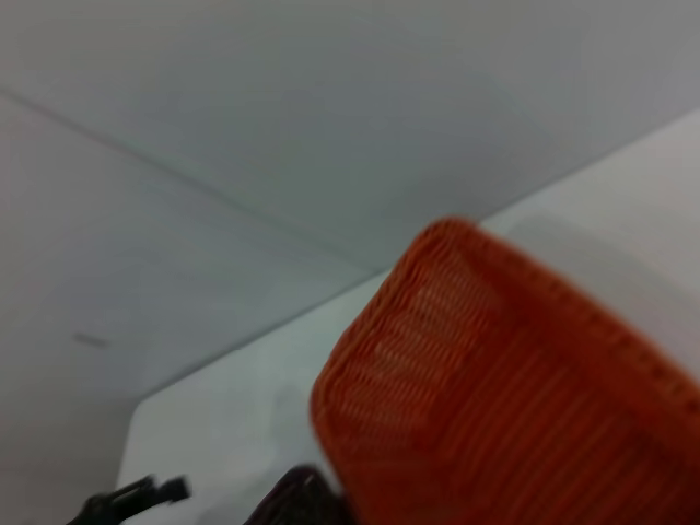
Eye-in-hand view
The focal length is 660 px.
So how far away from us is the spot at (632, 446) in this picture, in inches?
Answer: 17.0 in.
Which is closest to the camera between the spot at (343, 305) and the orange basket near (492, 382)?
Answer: The orange basket near (492, 382).
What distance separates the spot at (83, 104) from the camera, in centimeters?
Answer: 47.8 cm.
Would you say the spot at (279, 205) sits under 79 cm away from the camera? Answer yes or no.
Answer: Yes.
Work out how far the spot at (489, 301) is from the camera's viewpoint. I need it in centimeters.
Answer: 54.2 cm.
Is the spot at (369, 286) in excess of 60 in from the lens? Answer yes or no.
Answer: No.
